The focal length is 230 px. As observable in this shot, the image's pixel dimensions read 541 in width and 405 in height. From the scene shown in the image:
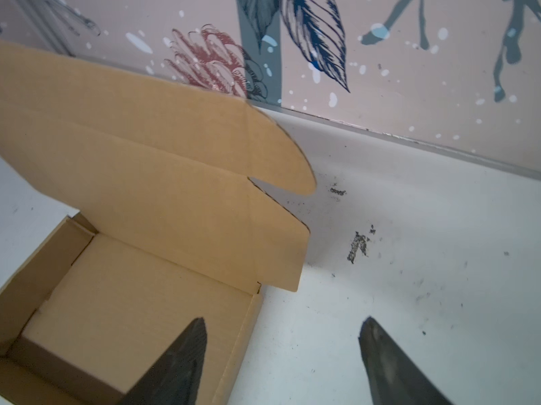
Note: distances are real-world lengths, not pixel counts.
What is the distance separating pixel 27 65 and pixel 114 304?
0.878 feet

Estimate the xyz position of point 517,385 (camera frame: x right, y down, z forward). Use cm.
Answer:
(27.6, 19.2, 24.0)

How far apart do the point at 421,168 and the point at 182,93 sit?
41.3cm

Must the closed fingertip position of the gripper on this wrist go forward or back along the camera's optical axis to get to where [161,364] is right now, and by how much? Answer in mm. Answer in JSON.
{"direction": "back", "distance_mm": 24}

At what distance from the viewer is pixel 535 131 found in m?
0.344

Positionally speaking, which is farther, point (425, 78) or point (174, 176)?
point (425, 78)

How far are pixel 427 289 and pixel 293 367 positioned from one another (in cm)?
19.8

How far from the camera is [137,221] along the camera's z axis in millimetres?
275

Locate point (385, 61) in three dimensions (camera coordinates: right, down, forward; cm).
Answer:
(19.5, -22.4, 37.0)

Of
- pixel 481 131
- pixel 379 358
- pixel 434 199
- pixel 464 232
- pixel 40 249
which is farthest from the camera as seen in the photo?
pixel 481 131

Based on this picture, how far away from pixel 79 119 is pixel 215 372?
270 mm

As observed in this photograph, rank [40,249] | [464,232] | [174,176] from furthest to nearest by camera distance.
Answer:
[464,232] → [40,249] → [174,176]

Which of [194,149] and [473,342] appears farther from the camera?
[473,342]

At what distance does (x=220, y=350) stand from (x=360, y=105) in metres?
0.452

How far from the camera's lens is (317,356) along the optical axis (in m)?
0.269

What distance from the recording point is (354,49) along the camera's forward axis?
1.241ft

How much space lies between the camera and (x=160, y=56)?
56.0cm

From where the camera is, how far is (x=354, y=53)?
0.383m

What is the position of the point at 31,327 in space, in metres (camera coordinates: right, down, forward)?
(-0.300, 0.147, 0.309)

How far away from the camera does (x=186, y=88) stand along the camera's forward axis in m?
0.116

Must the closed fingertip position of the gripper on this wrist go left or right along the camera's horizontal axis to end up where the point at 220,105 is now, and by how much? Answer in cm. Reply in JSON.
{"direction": "left", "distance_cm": 2.9}

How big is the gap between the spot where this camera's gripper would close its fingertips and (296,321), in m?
0.216

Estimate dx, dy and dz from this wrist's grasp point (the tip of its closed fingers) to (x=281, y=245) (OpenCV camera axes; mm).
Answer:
(5, -17, 90)

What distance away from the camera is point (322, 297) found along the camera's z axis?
0.300 meters

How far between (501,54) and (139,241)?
56.3cm

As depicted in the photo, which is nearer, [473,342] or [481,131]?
[473,342]

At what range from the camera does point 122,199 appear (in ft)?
0.803
